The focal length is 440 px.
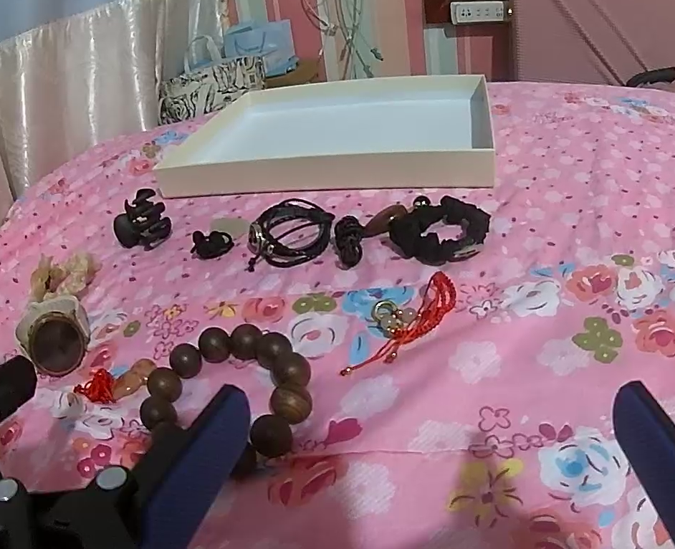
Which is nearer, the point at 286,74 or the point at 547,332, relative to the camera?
the point at 547,332

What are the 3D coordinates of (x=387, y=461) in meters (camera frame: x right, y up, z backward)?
(0.018, -0.077, -0.169)

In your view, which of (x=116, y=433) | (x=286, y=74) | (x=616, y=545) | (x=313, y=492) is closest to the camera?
(x=616, y=545)

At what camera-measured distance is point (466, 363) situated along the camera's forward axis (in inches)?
7.94

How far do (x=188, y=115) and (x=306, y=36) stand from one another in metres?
0.481

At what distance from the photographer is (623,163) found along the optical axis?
0.322 metres

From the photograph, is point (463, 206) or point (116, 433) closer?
point (116, 433)

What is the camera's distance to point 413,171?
0.343 metres

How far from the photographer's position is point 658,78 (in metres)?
0.849

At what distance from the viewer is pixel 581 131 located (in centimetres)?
37.8

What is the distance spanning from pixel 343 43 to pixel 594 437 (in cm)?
120.0

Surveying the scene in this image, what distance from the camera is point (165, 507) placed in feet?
0.233

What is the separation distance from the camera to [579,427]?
162 millimetres

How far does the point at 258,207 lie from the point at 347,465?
0.255 metres

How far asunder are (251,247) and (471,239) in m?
0.158

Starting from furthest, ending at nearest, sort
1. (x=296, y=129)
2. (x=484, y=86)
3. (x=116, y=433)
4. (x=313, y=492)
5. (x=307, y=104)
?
(x=307, y=104) → (x=296, y=129) → (x=484, y=86) → (x=116, y=433) → (x=313, y=492)

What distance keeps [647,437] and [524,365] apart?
12.2 centimetres

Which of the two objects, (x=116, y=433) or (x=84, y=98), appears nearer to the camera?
(x=116, y=433)

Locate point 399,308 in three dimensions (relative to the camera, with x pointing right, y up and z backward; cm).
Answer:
(3.4, -1.9, -24.3)

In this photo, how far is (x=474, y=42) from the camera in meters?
1.057

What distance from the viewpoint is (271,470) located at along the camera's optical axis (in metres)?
0.178

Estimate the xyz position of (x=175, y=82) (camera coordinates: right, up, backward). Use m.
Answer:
(-0.355, 0.387, -0.822)

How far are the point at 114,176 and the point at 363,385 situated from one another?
1.421 feet
